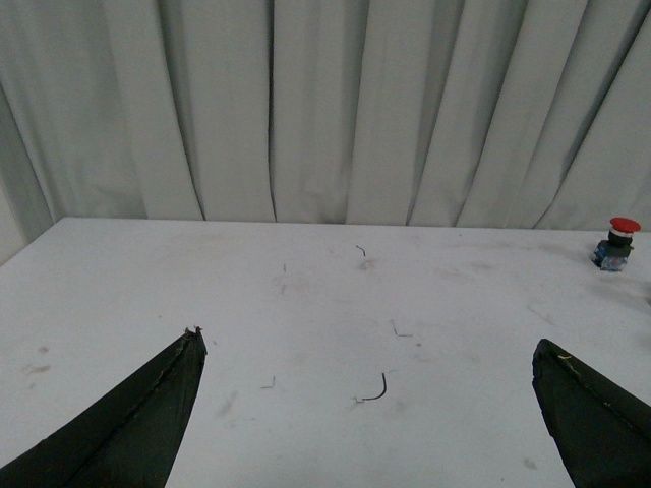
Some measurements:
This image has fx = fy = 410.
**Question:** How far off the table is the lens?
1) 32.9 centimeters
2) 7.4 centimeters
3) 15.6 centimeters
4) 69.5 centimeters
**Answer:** 1

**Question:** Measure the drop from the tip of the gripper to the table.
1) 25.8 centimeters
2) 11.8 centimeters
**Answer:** 1

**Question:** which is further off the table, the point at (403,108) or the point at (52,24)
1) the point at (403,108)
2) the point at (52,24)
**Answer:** 2

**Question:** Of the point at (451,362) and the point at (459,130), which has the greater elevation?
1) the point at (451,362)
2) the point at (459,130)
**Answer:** 2

